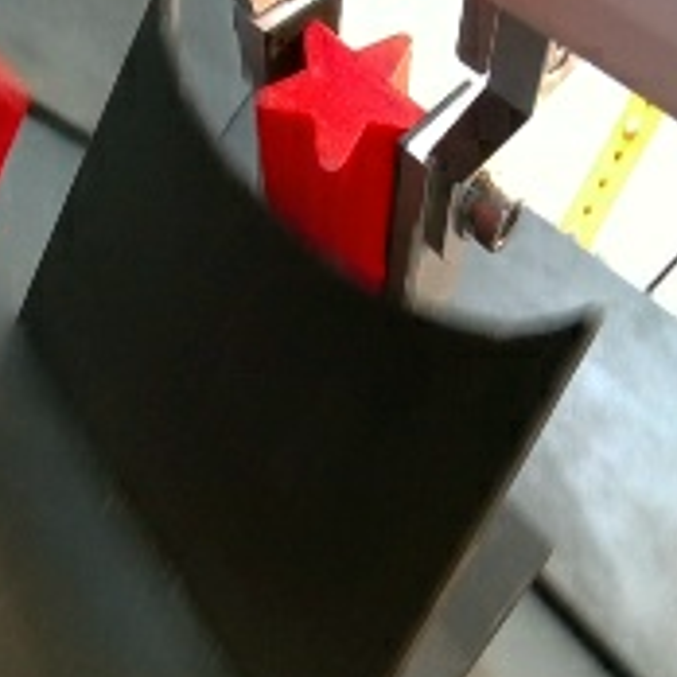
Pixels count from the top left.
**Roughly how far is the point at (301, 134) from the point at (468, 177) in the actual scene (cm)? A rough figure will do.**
Somewhere around 3cm.

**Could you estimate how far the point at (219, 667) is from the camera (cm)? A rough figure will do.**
11cm or so.

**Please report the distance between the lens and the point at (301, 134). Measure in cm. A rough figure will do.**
I'd say 12cm.

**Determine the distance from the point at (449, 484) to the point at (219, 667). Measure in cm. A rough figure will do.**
Roughly 5cm.

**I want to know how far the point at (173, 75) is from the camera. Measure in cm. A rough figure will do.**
It's about 14cm away.

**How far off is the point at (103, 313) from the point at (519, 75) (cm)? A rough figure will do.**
About 10cm, straight-line.

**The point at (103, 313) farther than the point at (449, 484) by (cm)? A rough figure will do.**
Approximately 4cm.

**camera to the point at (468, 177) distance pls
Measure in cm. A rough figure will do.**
Approximately 10cm.

